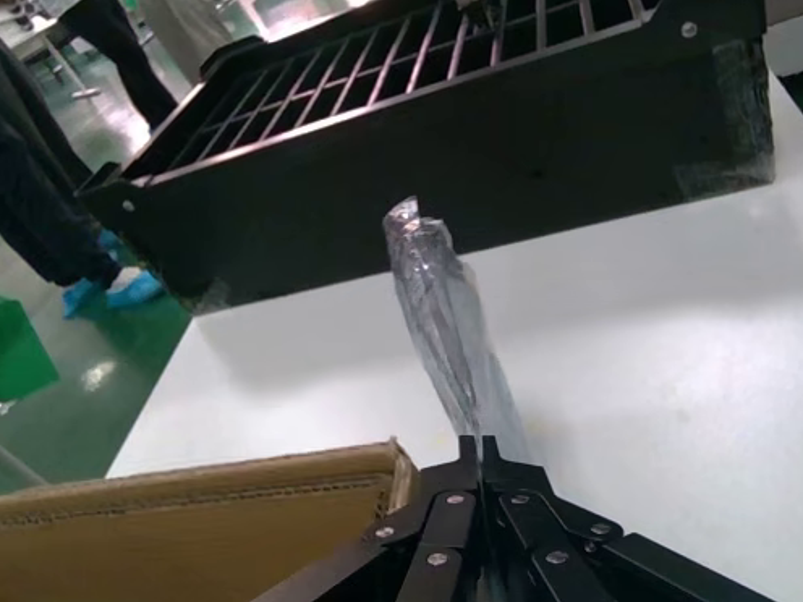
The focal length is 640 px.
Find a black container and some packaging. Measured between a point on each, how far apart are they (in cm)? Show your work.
Black container: at (611, 101), depth ≈ 46.6 cm
Packaging: at (198, 539), depth ≈ 25.4 cm
Gap across the image ≈ 31.2 cm
Depth gap = 46.6 - 25.4 = 21.2 cm
Total distance = sqrt(gap across the image^2 + depth gap^2) = sqrt(31.2^2 + 21.2^2) = 37.7 cm
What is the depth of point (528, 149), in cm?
49.7
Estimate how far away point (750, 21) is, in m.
0.420
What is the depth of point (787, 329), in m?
0.378
